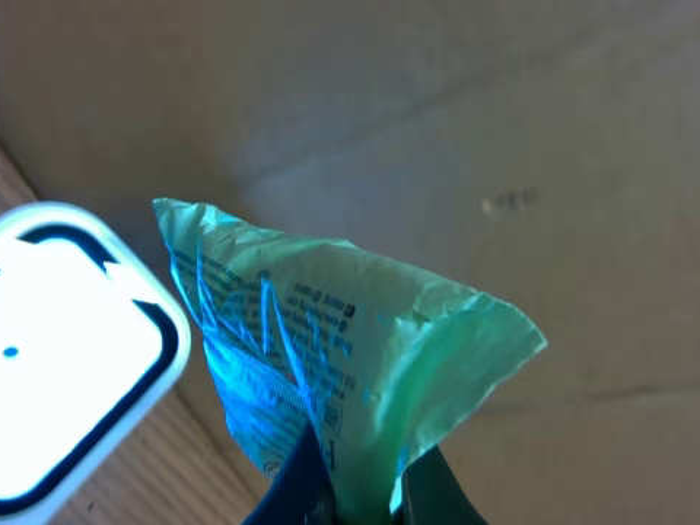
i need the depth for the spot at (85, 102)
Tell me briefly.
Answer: Its depth is about 232 mm.
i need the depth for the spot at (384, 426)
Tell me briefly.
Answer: Its depth is about 70 mm.
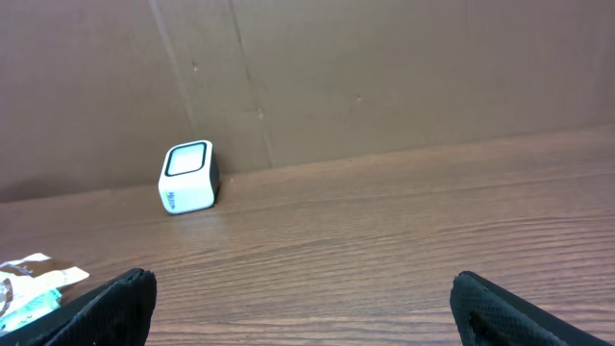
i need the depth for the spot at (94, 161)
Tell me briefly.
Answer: Its depth is about 700 mm.
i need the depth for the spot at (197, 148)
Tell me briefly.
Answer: Its depth is about 578 mm.
